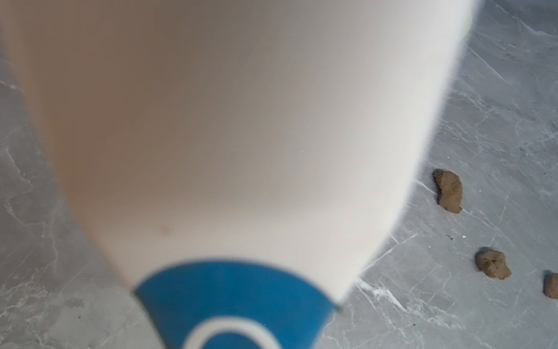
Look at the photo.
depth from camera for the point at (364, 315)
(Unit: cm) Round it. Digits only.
26
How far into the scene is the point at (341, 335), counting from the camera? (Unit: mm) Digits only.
250
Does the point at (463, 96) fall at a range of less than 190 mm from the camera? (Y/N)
N
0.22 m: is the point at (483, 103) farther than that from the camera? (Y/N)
Y
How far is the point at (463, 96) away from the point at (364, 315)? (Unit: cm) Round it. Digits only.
22
